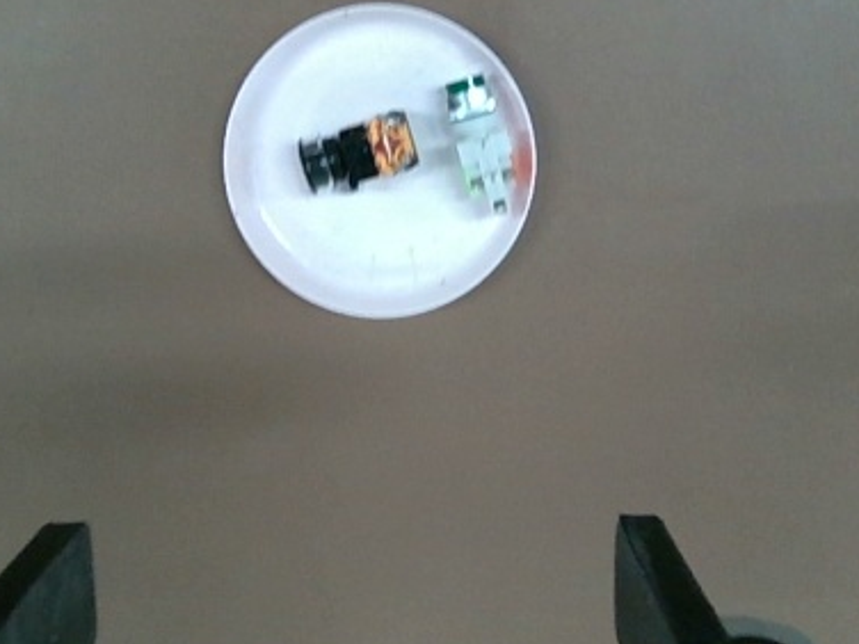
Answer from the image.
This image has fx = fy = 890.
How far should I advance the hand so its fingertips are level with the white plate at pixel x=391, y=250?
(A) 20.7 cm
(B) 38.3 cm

B

